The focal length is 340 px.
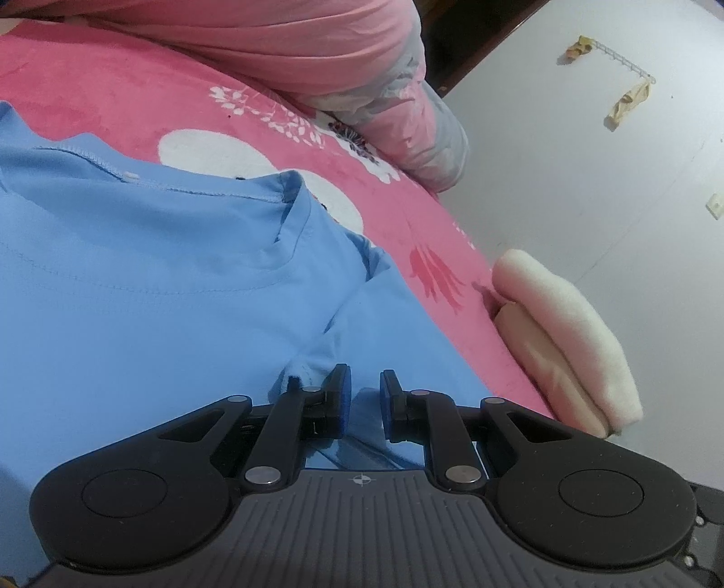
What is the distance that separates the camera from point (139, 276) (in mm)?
107

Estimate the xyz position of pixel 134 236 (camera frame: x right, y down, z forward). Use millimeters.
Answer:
(-94, -25, 115)

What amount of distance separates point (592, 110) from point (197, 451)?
5.670 feet

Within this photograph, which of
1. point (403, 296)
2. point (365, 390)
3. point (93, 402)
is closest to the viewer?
point (93, 402)

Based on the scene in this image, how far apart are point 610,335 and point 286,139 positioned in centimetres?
45.9

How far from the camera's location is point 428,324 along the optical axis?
22.0cm

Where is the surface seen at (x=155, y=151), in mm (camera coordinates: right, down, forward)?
(-123, -88, 161)

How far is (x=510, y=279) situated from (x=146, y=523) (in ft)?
1.497

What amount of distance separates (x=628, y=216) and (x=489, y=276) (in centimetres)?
97.3

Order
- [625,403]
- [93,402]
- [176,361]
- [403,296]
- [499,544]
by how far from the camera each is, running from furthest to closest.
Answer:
[625,403] → [403,296] → [176,361] → [93,402] → [499,544]

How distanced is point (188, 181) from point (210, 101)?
0.539 feet

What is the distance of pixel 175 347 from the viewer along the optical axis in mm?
102

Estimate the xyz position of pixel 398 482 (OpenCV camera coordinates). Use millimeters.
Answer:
(7, 38, 64)

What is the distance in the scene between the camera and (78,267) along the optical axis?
0.088 m

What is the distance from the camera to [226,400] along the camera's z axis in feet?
0.312

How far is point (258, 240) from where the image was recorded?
0.172m

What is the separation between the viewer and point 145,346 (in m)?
0.093

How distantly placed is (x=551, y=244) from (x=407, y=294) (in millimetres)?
1256

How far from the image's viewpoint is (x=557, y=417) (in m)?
0.372

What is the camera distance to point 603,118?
1.065m

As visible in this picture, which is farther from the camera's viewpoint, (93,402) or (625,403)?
(625,403)

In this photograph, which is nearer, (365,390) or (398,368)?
(365,390)

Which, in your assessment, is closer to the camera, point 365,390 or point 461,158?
point 365,390
